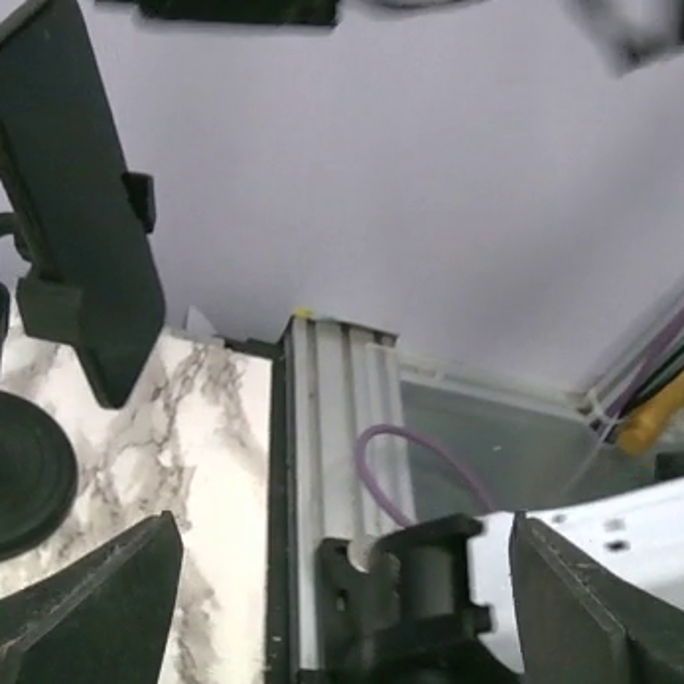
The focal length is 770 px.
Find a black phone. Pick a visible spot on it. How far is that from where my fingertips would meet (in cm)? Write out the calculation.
Where the fingertips would meet: at (342, 538), depth: about 14.9 cm
Black phone: at (36, 91), depth: about 24.3 cm
Ahead = object depth - fingertip depth = 24.3 - 14.9 = 9.4 cm
Right of the fingertips: about -10.2 cm
Down from the fingertips: about -13.0 cm
Total distance = sqrt(ahead^2 + right^2 + down^2) = sqrt(9.4^2 + (-10.2)^2 + (-13.0)^2) = 19.0 cm
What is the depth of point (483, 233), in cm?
57.5
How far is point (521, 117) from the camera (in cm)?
50.2
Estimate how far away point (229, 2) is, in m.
0.186
